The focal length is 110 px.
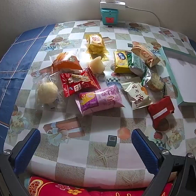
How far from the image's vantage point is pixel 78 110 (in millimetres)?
261

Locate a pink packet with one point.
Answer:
[99,100]

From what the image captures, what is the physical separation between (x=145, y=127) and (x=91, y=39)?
1.010 ft

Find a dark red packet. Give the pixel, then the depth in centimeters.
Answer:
[161,110], 22.7 centimeters

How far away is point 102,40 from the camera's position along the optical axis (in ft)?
1.088

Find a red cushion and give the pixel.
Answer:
(85, 193)

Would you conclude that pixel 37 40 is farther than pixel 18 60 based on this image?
Yes

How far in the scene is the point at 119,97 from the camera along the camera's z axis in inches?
9.54

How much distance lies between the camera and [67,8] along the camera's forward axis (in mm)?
409

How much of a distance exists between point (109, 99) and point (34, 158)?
0.755 feet

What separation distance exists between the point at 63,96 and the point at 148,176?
299mm

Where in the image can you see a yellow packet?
[96, 42]

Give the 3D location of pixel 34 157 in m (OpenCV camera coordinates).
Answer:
(-0.150, 0.147, 0.199)

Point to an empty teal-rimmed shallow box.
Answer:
(191, 76)

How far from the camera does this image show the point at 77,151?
0.213 meters

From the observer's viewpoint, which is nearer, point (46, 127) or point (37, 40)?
point (46, 127)

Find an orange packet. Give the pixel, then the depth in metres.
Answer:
(66, 61), 0.276 metres

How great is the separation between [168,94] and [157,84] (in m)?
0.057

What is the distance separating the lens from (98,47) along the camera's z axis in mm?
323

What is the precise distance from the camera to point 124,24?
453mm

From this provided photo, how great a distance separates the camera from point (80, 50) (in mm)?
360

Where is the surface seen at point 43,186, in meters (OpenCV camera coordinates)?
(-0.112, 0.197, 0.151)
